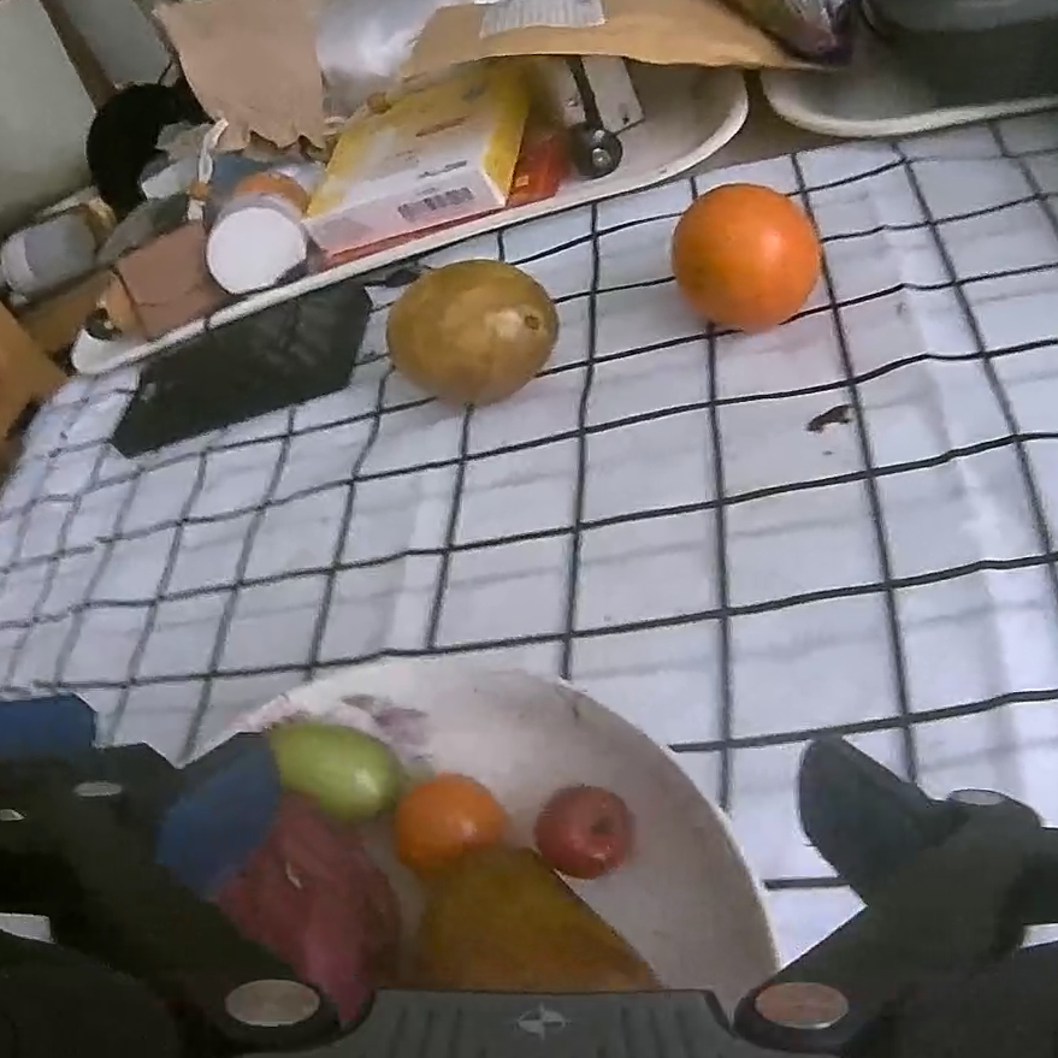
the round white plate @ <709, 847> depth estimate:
18cm
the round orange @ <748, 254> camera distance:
28cm
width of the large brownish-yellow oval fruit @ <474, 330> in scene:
6cm
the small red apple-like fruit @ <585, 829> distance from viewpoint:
20cm
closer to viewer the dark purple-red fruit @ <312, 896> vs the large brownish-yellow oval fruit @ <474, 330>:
The dark purple-red fruit
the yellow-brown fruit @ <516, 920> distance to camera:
18cm
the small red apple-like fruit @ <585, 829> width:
2cm
